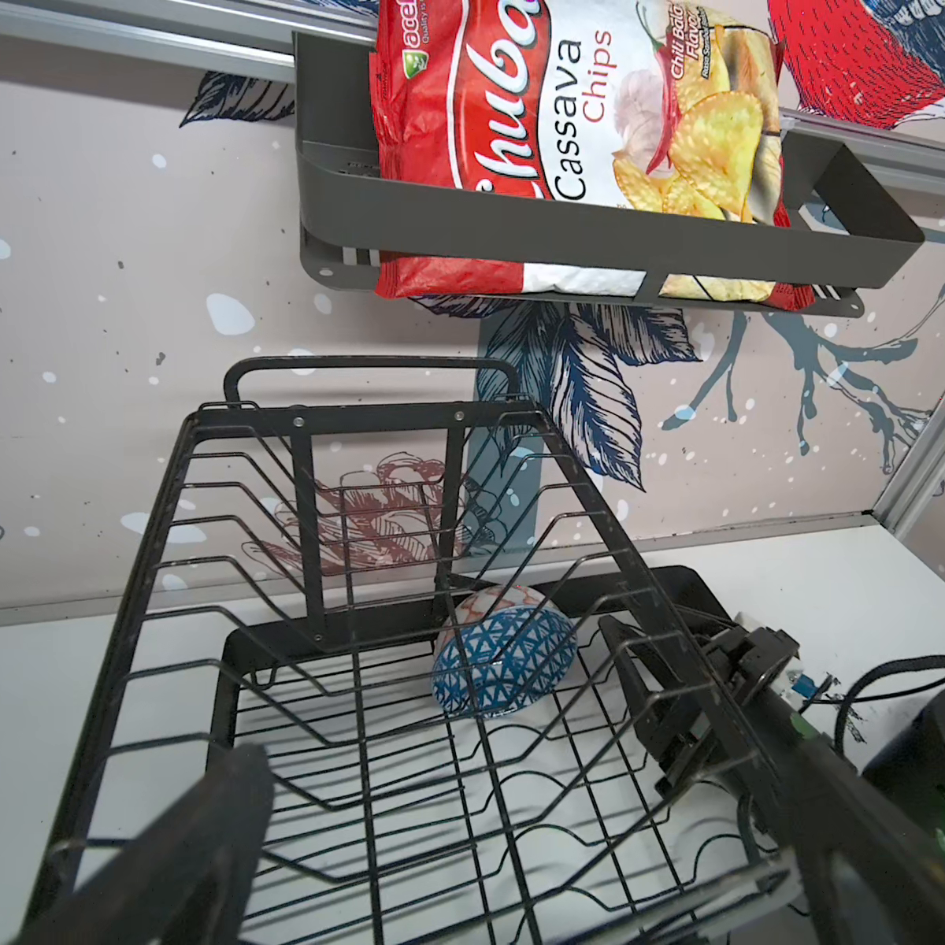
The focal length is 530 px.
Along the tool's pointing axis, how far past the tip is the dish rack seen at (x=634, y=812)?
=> It's 17.3 centimeters.
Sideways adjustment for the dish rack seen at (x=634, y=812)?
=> That's 8.2 centimeters right.
